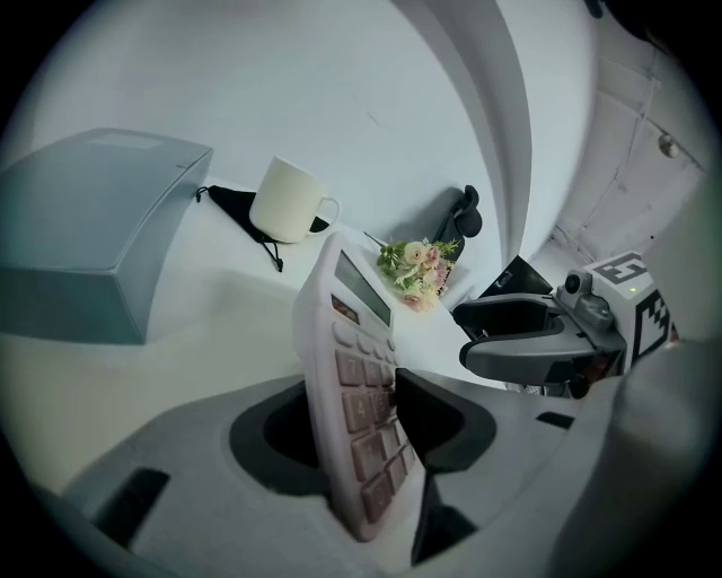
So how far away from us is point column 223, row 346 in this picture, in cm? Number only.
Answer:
9.2
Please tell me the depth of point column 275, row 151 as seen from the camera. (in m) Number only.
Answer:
0.296
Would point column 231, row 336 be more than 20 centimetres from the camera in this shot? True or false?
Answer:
false
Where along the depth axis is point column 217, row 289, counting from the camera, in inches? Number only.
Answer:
4.5
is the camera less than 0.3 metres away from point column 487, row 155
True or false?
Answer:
false
